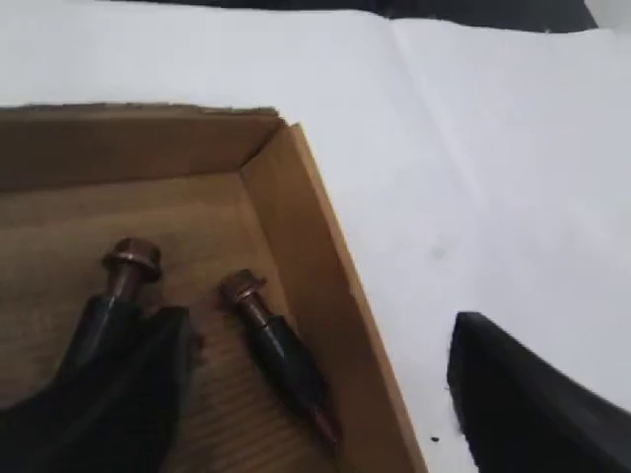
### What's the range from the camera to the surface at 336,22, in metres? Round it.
0.32 m.

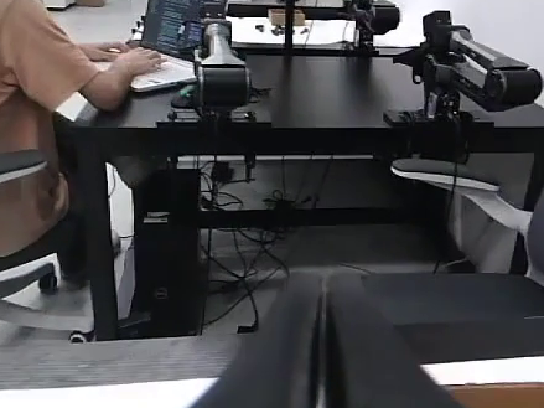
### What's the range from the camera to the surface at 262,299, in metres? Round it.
2.04 m.

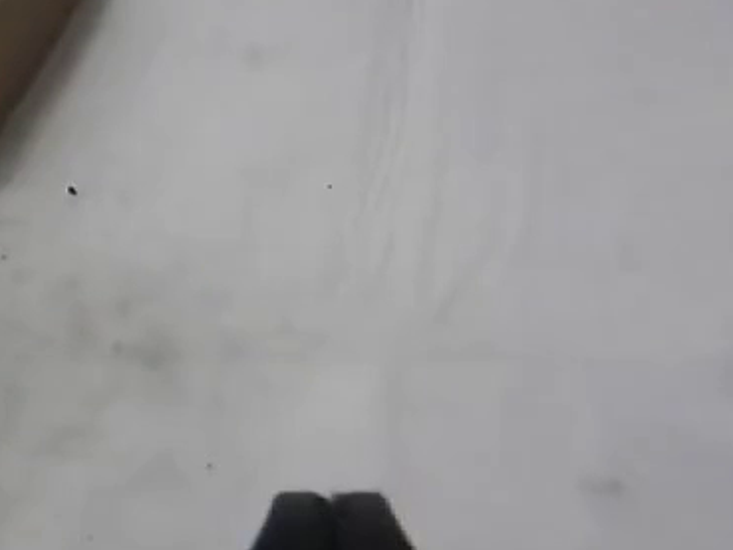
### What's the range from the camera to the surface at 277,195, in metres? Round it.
0.35 m.

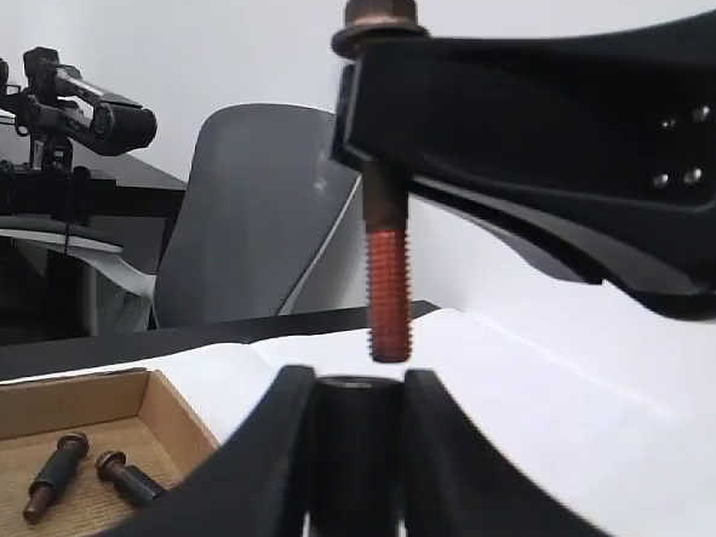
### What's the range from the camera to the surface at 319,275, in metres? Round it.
1.15 m.

